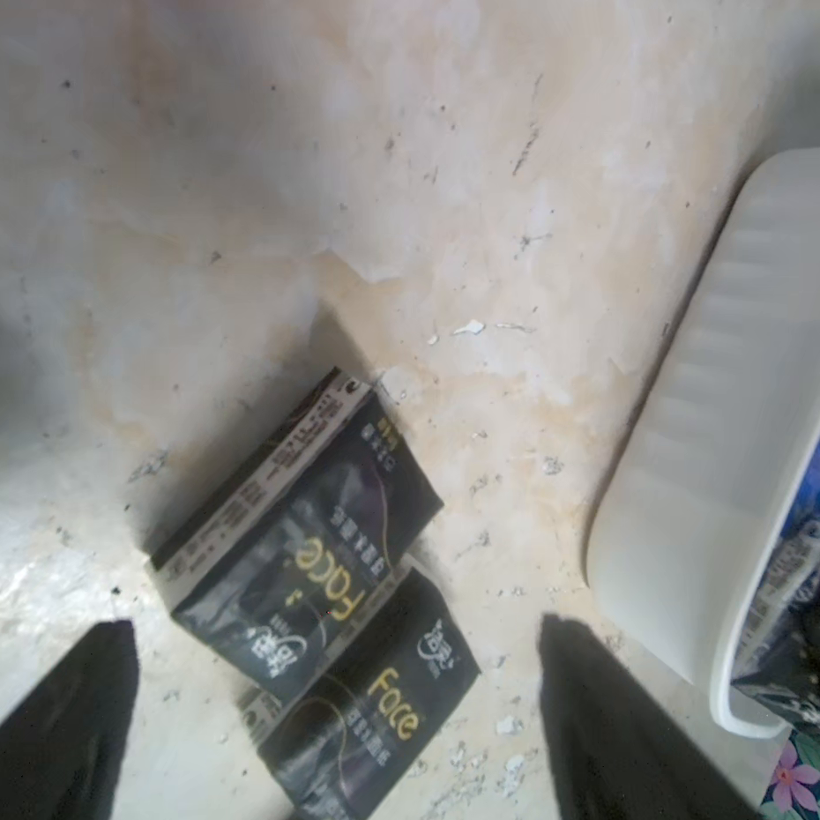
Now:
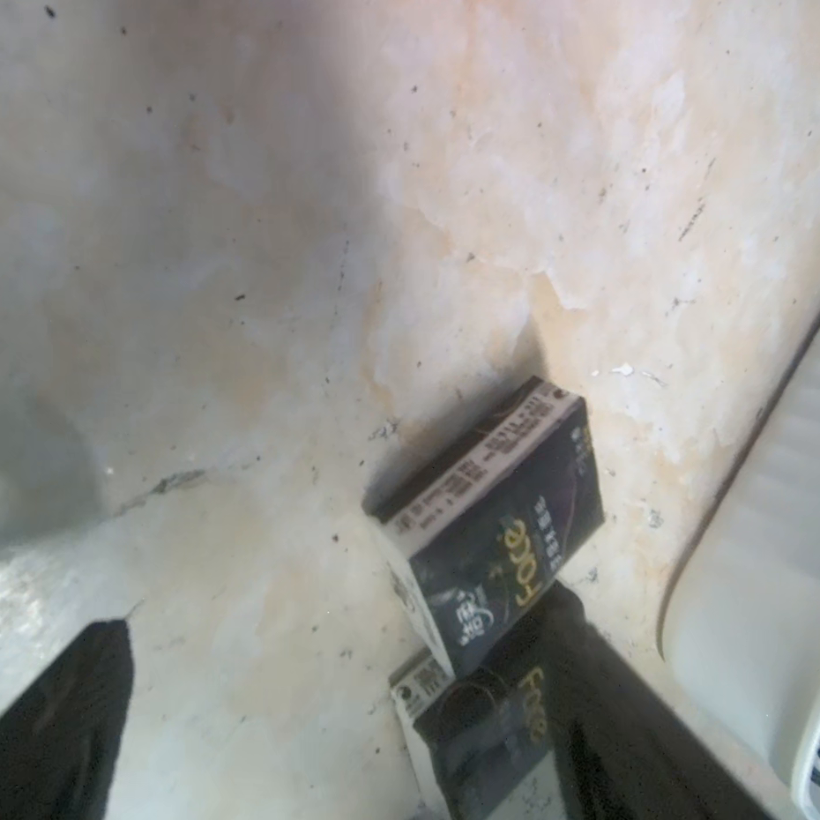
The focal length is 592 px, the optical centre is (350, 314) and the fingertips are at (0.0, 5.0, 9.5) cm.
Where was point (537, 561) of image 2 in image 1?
[350, 571]
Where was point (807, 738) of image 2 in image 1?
[719, 659]
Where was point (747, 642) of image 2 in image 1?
[662, 572]
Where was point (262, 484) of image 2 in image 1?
out of view
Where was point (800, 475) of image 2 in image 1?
[706, 393]
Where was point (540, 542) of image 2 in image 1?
[348, 553]
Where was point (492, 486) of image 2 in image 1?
[267, 511]
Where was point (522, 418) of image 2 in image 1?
[312, 422]
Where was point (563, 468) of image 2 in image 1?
[360, 470]
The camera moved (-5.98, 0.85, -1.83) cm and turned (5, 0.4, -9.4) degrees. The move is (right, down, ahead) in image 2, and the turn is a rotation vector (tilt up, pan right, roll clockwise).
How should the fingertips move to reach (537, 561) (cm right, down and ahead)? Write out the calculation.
In image 1: (350, 571)
Lens distortion: small
With the camera's turn undone = (350, 571) rotated by (-5, -0.4, 9.4) degrees = (298, 631)
Shift in x = 298 - 537 = -239 px
Pixels from centre = 298 - 350 = -52 px
Depth = (focal length × move right - pixels from centre × move ahead) / shift = (592 × (-5.98) - (-52) × (-1.83)) / (-239) = (-3540.16 - 95.16) / (-239) = -3635.32 / (-239) = 15.2 cm
Right of the camera ≈ 4.8 cm
Down from the camera ≈ 5.9 cm
From the fingertips = (right, down, depth) - fingertips = (4.8, 5.9, 15.2) - (0.0, 5.0, 9.5) = (4.8, 0.9, 5.7) cm
If I closed now, would that point be between the fingertips? no
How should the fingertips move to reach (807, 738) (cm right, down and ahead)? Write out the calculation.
In image 1: (719, 659)
Lens distortion: small
With the camera's turn undone = (719, 659) rotated by (-5, -0.4, 9.4) degrees = (667, 791)
Shift in x = 667 - 807 = -140 px
Pixels from centre = 667 - 350 = 317 px
Depth = (focal length × move right - pixels from centre × move ahead) / shift = (592 × (-5.98) - 317 × (-1.83)) / (-140) = (-3540.16 - (-580.11)) / (-140) = -2960.05 / (-140) = 21.1 cm
Right of the camera ≈ 16.4 cm
Down from the camera ≈ 14.2 cm
From the fingertips = (right, down, depth) - fingertips = (16.4, 14.2, 21.1) - (0.0, 5.0, 9.5) = (16.4, 9.2, 11.6) cm
If I closed now, would that point be between the fingertips? no
